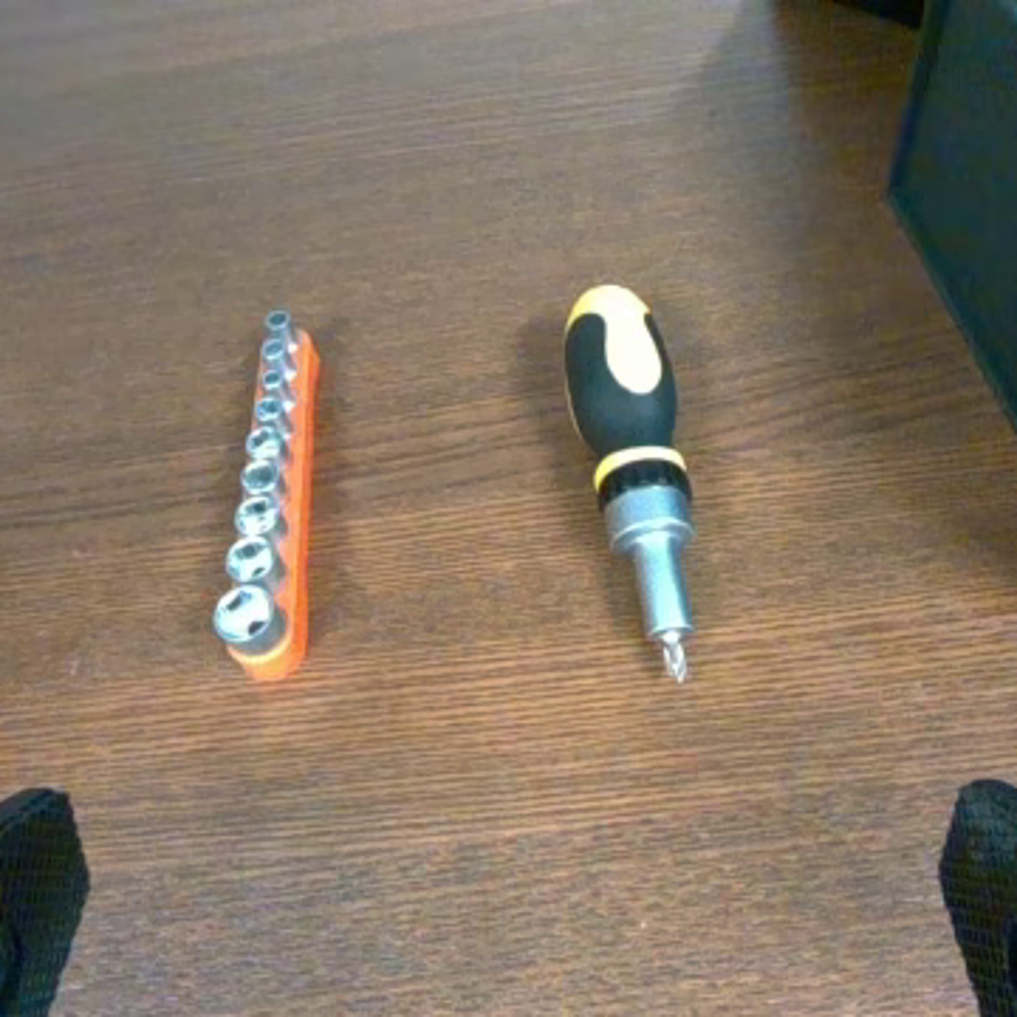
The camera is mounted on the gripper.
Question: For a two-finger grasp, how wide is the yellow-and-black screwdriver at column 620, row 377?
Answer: About 2.3 cm.

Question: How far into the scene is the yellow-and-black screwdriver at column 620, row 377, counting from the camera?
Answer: I'd say 24.8 cm.

